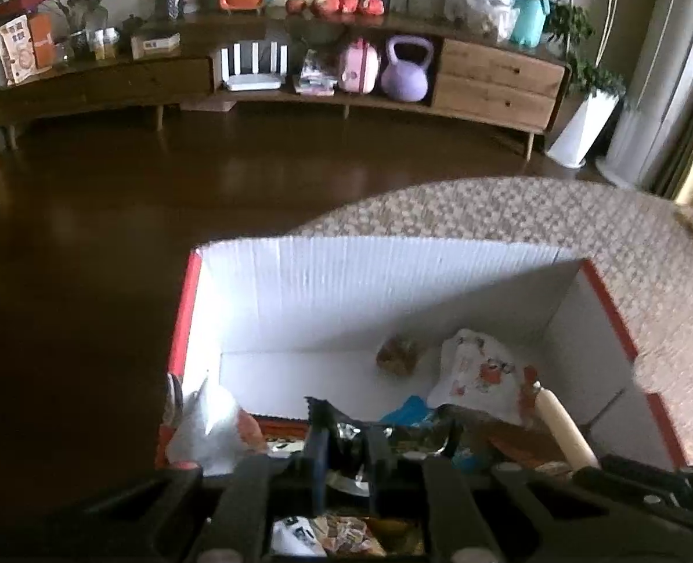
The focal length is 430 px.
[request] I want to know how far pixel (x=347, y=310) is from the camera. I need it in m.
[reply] 0.31 meters
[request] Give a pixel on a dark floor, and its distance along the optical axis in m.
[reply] (x=40, y=288), 1.03 meters
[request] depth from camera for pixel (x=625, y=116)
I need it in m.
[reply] 1.54 meters
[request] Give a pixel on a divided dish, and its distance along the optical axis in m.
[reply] I can't find the divided dish in this picture.
